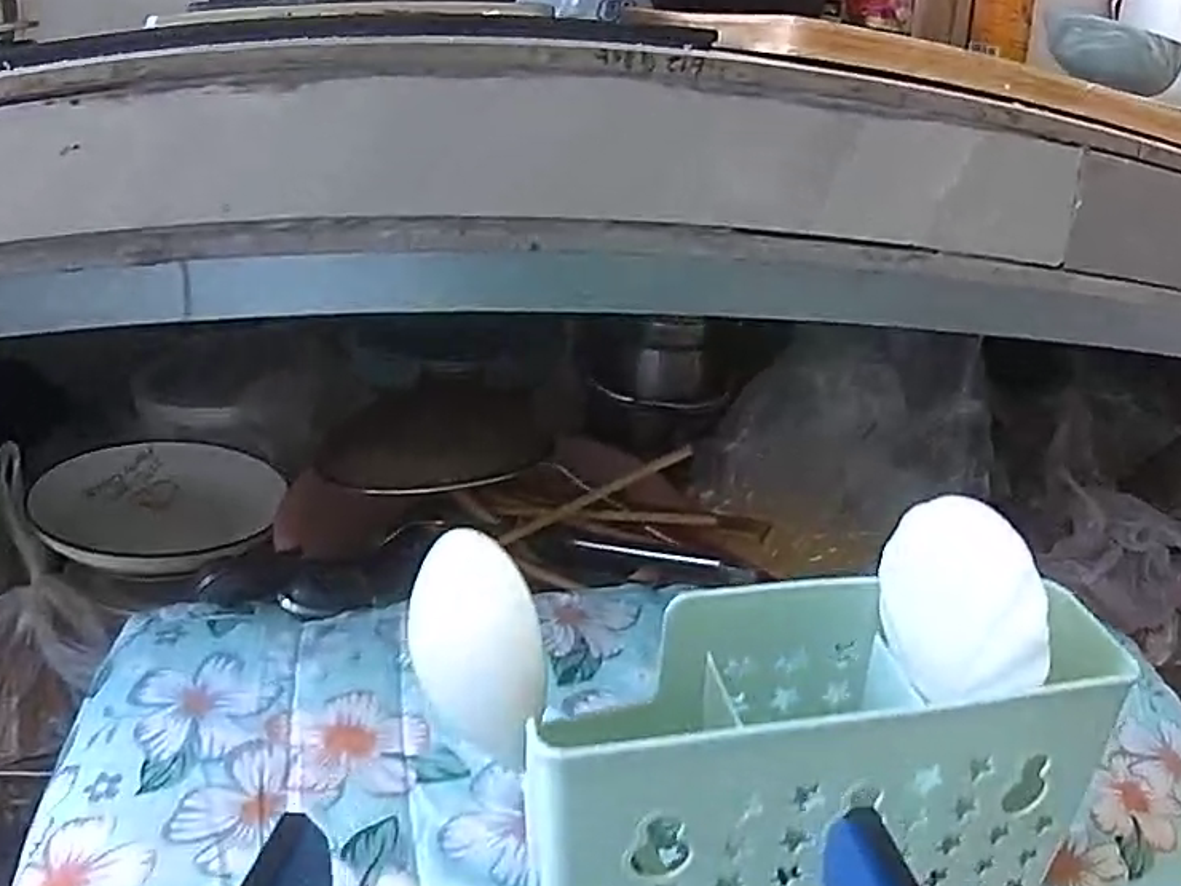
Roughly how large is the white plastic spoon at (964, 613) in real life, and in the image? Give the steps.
Actual size ≈ 6.0 cm
Edges: (948, 497), (977, 703)
Size in pixels = sqrt((977 - 948)^2 + (703 - 497)^2) = 208 px
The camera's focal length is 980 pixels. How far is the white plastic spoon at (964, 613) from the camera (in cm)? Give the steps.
Depth = focal length * actual size / size in pixels = 980 * 6.0 / 208 = 28.3 cm
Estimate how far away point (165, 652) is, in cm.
45.9
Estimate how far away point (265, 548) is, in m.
0.635
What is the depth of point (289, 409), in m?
0.763
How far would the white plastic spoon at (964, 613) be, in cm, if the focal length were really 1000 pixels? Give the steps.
Depth = focal length * actual size / size in pixels = 1000 * 6.0 / 208 = 28.8 cm
